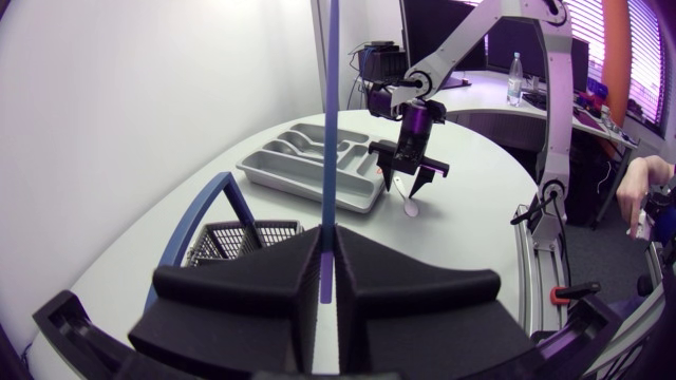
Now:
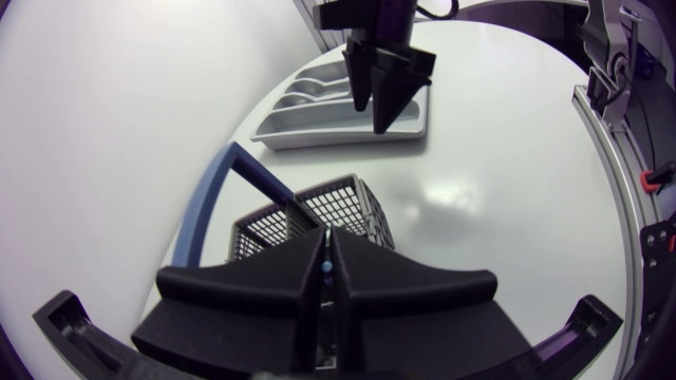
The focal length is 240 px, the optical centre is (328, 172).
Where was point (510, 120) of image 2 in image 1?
[444, 221]
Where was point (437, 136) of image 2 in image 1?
[380, 218]
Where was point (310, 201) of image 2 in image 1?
[263, 229]
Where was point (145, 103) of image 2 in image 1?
[163, 95]
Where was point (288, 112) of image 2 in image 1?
[274, 155]
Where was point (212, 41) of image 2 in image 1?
[237, 66]
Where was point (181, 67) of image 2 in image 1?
[203, 77]
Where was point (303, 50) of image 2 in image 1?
[309, 103]
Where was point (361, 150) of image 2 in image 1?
[316, 207]
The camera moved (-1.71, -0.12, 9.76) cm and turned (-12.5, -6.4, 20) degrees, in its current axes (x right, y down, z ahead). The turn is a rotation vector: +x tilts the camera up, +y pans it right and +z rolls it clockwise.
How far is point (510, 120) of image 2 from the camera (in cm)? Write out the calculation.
In image 1: (444, 221)
Lens distortion: too large to triangulate
Depth ≈ 29.8 cm
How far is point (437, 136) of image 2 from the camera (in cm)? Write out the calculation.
In image 1: (380, 218)
Lens distortion: too large to triangulate
Depth ≈ 35.0 cm
